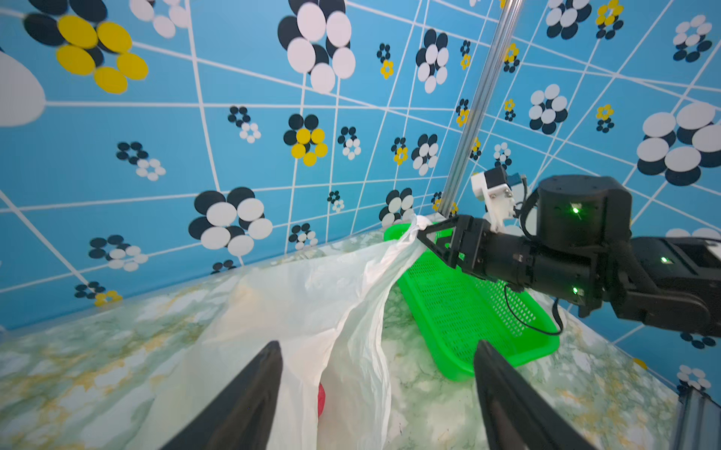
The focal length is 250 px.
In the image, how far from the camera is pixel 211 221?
0.535 m

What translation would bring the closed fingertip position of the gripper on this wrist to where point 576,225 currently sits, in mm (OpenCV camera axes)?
(193, -35, 150)

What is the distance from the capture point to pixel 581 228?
0.242 metres

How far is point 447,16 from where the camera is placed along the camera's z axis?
623 mm

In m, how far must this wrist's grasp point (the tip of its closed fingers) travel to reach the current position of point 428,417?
0.430

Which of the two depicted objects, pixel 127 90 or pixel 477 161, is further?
pixel 477 161

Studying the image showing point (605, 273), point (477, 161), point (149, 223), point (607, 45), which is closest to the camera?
point (605, 273)

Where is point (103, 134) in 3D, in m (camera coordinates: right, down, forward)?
(-0.413, -0.104, 0.382)

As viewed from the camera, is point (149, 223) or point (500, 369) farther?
point (149, 223)

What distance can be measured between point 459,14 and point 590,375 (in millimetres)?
833

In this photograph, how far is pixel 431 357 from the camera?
49.9cm

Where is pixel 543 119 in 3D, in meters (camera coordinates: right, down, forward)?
(0.464, -0.230, 0.702)

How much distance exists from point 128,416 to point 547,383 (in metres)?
0.701

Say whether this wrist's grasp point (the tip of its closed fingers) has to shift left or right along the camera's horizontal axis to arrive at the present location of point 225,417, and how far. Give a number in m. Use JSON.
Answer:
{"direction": "left", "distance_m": 0.035}

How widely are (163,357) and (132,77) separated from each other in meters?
0.412

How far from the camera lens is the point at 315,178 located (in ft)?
2.068

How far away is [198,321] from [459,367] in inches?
18.59

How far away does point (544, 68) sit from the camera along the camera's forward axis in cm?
68.2

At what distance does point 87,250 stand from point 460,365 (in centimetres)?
65.5

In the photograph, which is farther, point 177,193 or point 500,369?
point 177,193

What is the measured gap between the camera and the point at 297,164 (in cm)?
58.6

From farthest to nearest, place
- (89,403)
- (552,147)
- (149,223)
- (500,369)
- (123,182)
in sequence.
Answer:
1. (552,147)
2. (149,223)
3. (123,182)
4. (89,403)
5. (500,369)

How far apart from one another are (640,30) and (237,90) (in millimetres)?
832

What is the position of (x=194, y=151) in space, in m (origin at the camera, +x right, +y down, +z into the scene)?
(-0.330, -0.098, 0.458)

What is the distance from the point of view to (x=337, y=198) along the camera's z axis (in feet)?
2.302

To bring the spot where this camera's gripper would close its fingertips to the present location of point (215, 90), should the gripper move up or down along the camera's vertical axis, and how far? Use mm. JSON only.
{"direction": "up", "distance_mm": 241}

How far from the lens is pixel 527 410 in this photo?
66 millimetres
